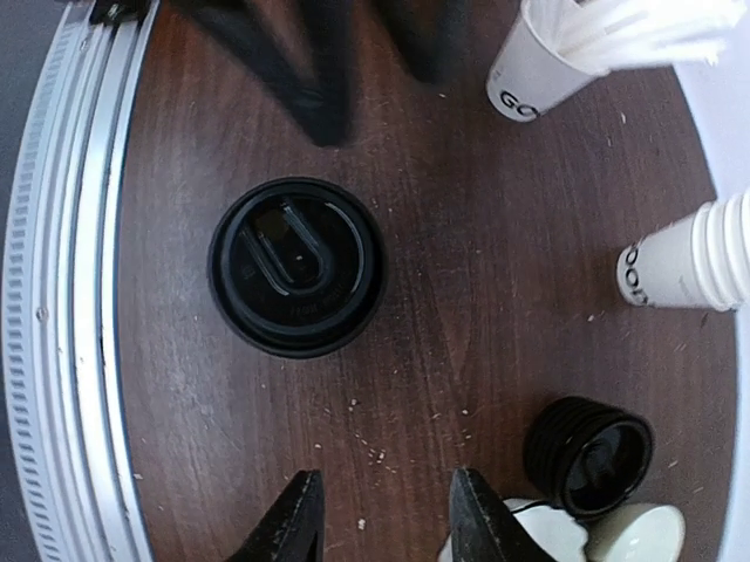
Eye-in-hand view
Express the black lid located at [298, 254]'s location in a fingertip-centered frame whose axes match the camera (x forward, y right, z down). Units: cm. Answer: [8.5, -3.9, -6.5]
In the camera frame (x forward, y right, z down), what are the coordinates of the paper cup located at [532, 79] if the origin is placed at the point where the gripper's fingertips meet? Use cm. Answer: [19.2, 12.4, -21.9]
